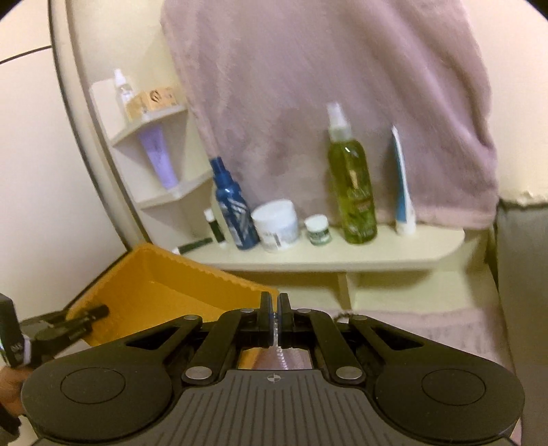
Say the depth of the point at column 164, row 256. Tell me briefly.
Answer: About 424 millimetres from the camera.
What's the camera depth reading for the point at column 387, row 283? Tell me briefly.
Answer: Close to 386 millimetres.
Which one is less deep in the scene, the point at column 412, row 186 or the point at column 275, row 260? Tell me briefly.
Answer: the point at column 412, row 186
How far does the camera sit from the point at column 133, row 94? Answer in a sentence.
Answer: The point at column 133, row 94 sits about 387 millimetres away.
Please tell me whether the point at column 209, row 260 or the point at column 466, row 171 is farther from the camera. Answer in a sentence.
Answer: The point at column 209, row 260 is the farther one.
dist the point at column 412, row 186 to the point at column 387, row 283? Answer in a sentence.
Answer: I get 166 millimetres.
